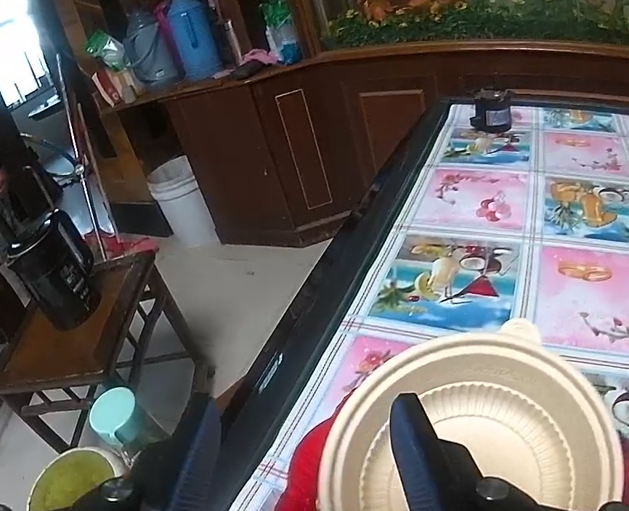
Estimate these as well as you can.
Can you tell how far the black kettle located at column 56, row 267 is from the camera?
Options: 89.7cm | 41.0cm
89.7cm
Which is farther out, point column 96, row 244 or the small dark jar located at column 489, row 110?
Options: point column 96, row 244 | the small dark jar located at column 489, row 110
point column 96, row 244
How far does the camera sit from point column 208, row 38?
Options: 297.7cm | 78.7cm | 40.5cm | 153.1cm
153.1cm
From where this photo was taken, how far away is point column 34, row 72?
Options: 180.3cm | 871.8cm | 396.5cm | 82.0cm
396.5cm
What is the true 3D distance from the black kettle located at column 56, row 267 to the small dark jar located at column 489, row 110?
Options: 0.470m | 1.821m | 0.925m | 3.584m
0.925m
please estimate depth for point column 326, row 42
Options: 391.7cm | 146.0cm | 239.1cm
146.0cm
